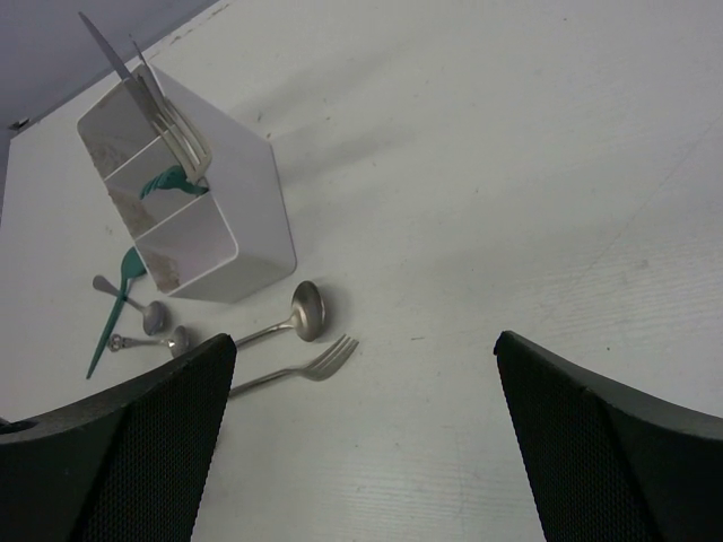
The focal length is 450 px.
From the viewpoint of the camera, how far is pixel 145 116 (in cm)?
34.6

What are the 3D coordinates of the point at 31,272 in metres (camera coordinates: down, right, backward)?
(-0.008, -0.490, -0.633)

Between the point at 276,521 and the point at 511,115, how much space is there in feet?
1.193

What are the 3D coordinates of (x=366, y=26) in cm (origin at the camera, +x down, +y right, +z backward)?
(-22.9, -0.4, -40.1)

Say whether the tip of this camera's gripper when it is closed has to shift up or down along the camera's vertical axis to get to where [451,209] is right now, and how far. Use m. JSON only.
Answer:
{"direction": "up", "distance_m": 0.069}

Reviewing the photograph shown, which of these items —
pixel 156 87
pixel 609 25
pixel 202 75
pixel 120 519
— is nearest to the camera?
pixel 120 519

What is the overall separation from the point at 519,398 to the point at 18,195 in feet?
2.772

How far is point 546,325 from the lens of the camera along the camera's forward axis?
284mm

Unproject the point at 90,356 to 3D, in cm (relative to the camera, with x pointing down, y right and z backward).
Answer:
(9.3, -33.4, -52.5)

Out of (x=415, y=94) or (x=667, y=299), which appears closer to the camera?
(x=667, y=299)

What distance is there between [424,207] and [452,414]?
15.4 cm

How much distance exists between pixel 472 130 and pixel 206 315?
0.300 metres

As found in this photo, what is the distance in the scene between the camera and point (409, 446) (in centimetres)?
31.4

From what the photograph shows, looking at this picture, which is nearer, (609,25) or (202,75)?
(609,25)

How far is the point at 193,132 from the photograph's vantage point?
32.9 centimetres

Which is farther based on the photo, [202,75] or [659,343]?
[202,75]

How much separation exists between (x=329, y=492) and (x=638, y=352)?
23.9 centimetres

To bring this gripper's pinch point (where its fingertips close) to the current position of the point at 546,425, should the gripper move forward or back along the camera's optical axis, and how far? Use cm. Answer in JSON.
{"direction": "back", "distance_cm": 4.2}

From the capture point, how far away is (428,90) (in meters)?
0.357

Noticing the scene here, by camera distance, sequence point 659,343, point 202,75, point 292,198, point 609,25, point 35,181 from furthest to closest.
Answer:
point 35,181, point 202,75, point 292,198, point 609,25, point 659,343

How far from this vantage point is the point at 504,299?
300 millimetres

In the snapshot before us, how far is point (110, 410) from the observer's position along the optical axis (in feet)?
0.269

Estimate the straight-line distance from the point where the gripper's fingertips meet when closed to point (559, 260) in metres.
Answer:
0.187

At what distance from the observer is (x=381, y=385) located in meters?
0.333

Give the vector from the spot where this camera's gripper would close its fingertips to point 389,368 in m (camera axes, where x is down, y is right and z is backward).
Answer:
(0.050, 0.015, -0.183)

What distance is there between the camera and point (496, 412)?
29.0 cm

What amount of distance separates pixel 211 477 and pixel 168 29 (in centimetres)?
54.3
